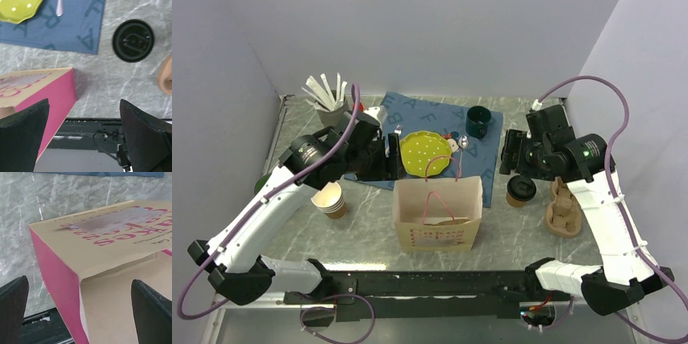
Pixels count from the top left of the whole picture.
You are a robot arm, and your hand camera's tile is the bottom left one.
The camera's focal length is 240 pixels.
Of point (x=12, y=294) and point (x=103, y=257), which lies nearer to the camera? Point (x=12, y=294).
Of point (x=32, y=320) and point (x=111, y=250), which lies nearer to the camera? Point (x=111, y=250).
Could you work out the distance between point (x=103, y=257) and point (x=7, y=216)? 0.268 m.
